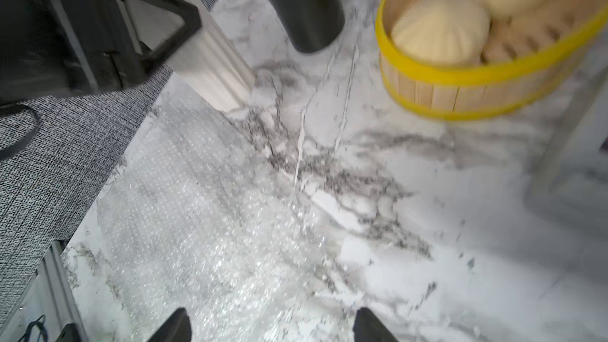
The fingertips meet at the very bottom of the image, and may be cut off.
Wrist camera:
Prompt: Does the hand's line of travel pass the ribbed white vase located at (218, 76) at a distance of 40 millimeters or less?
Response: no

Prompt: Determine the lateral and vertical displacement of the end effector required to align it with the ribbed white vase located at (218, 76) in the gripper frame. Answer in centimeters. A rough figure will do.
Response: 5 to the left, 7 up

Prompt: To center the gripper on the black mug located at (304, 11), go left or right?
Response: right

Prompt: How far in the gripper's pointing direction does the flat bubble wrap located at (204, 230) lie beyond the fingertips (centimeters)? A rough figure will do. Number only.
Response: 23

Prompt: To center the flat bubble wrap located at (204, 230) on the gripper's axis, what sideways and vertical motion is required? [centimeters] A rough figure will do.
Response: 10 to the left, 12 down

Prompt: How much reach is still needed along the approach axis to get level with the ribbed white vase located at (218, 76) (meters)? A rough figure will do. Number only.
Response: 0.19

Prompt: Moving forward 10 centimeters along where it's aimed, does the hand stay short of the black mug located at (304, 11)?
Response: yes

